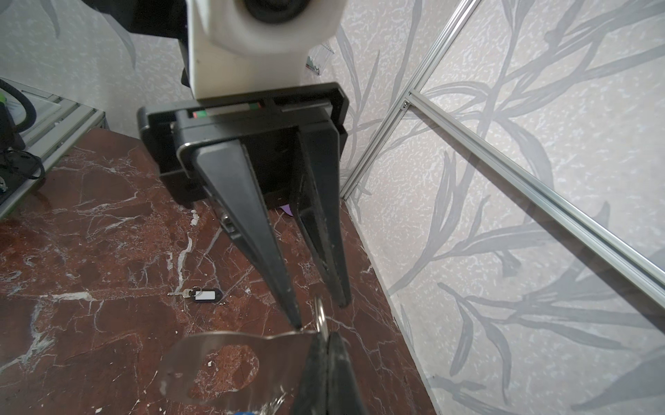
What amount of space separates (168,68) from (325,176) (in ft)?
2.141

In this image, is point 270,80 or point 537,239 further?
point 537,239

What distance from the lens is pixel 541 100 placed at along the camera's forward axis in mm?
446

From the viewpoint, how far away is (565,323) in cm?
36.4

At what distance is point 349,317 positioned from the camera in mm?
509

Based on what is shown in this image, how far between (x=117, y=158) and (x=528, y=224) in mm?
828

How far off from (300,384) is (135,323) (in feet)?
1.227

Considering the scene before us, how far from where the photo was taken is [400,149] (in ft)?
2.384

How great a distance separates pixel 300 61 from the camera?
11.0 centimetres

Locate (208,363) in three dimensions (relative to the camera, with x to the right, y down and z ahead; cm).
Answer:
(-16.4, 20.6, 33.2)

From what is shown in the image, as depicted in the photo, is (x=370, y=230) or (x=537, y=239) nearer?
(x=537, y=239)

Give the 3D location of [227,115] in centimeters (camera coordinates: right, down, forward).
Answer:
(-4.3, -3.9, 10.5)

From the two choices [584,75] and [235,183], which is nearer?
[235,183]

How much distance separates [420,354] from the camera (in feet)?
1.788

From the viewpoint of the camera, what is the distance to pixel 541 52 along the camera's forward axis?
46.0 centimetres

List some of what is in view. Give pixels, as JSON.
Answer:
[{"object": "keyring", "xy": [205, 296]}]

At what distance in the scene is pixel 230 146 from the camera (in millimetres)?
98

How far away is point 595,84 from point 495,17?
28.4 cm
